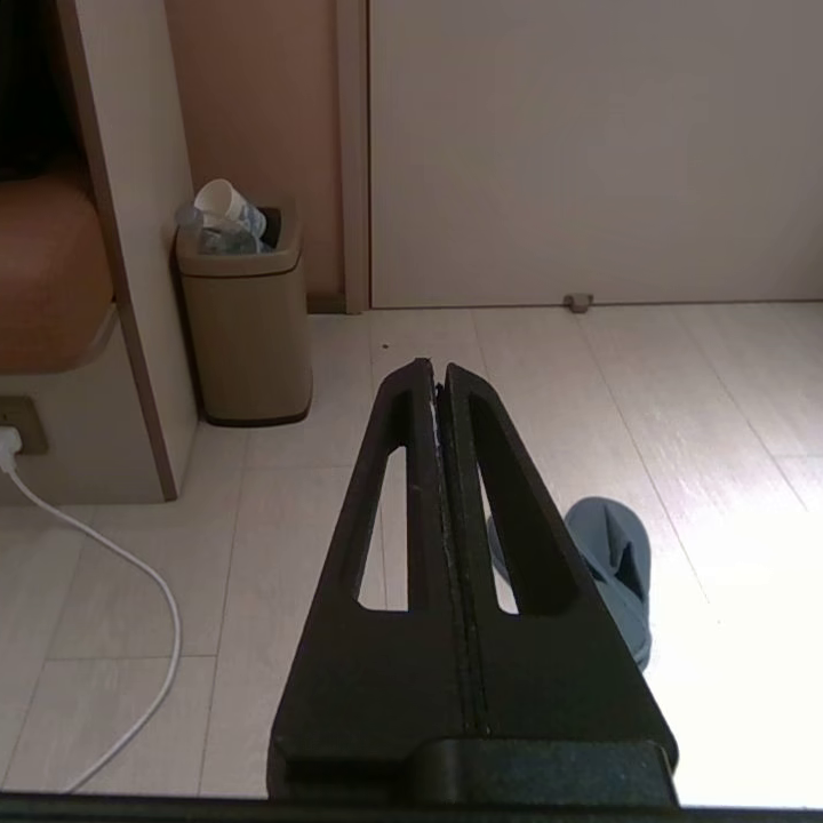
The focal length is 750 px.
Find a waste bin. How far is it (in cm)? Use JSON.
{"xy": [244, 287], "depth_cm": 100.6}
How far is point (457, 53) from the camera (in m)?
1.132
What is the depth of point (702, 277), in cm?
139.4
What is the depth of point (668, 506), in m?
1.028
